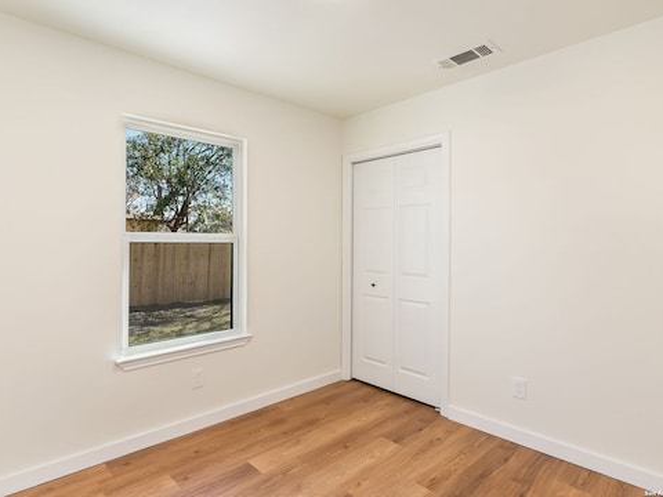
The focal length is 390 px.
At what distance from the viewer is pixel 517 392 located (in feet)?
8.78

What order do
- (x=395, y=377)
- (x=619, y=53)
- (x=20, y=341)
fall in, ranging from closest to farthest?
1. (x=20, y=341)
2. (x=619, y=53)
3. (x=395, y=377)

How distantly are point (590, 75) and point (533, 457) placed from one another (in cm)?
231

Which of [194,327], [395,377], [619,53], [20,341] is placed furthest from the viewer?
[395,377]

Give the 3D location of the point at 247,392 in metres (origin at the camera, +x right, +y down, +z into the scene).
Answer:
(-0.66, 1.13, 2.99)

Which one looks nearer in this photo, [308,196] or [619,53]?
[619,53]

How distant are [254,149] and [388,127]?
3.91 feet

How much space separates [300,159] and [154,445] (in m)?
2.43

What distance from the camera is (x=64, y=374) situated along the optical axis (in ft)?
6.87

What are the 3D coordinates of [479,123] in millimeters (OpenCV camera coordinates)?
(1046, -892, 2853)

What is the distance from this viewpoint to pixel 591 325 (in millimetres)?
2396

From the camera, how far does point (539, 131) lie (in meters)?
2.59

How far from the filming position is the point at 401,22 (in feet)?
7.01

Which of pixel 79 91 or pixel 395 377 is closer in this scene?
pixel 79 91

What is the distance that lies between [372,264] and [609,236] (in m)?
1.78

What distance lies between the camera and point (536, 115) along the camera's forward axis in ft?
8.55

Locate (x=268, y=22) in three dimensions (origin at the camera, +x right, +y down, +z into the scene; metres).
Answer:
(-0.35, -1.23, 2.09)

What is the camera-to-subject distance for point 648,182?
222 cm

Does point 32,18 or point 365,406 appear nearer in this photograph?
point 32,18

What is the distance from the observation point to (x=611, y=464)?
2296 mm

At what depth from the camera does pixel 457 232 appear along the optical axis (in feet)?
9.75

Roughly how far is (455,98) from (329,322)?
2.16 m

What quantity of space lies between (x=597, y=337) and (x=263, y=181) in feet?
8.05
